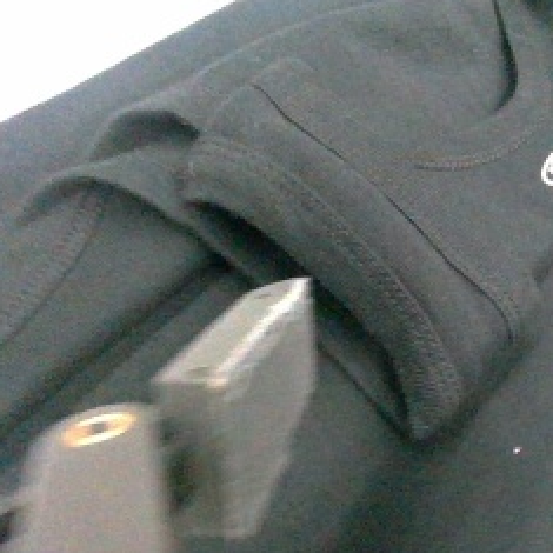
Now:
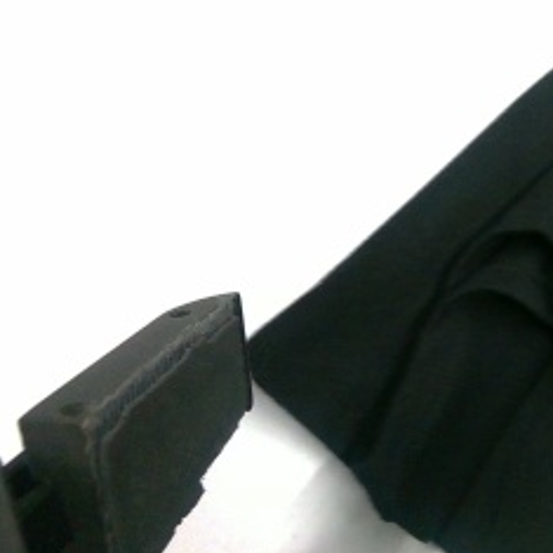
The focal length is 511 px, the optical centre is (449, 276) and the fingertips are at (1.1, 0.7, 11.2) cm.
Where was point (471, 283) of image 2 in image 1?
[78, 170]
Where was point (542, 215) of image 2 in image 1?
[184, 95]
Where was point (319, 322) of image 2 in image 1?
out of view
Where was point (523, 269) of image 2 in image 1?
[149, 155]
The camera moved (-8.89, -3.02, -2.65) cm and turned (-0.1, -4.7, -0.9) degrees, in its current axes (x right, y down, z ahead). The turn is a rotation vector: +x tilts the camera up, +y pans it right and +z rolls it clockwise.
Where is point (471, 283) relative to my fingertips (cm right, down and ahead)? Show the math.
Match in image 1: (78, 170)
Lens distortion: small
Corrected for the turn = (78, 170) rotated by (0.1, 4.7, 0.9) degrees = (140, 170)
Parallax in x = 140 − 471 = -331 px
Pixels from centre = 140 − 449 = -309 px
Depth = (focal length × move right − pixels from centre × move ahead) / parallax = (511 × (-8.89) − (-309) × (-2.65)) / (-331) = (-4542.79 − 818.85) / (-331) = -5361.64 / (-331) = 16.2 cm
Right of the camera = (x − centre x) × depth / focal length = (471 − 449) × 16.2 / 511 = 0.7 cm
Down from the camera = (y − centre y) × depth / focal length = (283 − 276) × 16.2 / 511 = 0.2 cm
From the fingertips = (right, down, depth) − fingertips = (0.7, 0.2, 16.2) − (1.1, 0.7, 11.2) = (-0.4, -0.5, 5.0) cm
Between the fingers? no
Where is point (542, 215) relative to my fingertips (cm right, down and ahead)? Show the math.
Match in image 1: (184, 95)
Lens distortion: small
Corrected for the turn = (184, 95) rotated by (0.1, 4.7, 0.9) degrees = (238, 97)
Parallax in x = 238 − 542 = -304 px
Pixels from centre = 238 − 449 = -211 px
Depth = (focal length × move right − pixels from centre × move ahead) / parallax = (511 × (-8.89) − (-211) × (-2.65)) / (-304) = (-4542.79 − 559.15) / (-304) = -5101.94 / (-304) = 16.8 cm
Right of the camera = (x − centre x) × depth / focal length = (542 − 449) × 16.8 / 511 = 3.1 cm
Down from the camera = (y − centre y) × depth / focal length = (215 − 276) × 16.8 / 511 = -2.0 cm
From the fingertips = (right, down, depth) − fingertips = (3.1, -2.0, 16.8) − (1.1, 0.7, 11.2) = (2.0, -2.7, 5.6) cm
Between the fingers? no
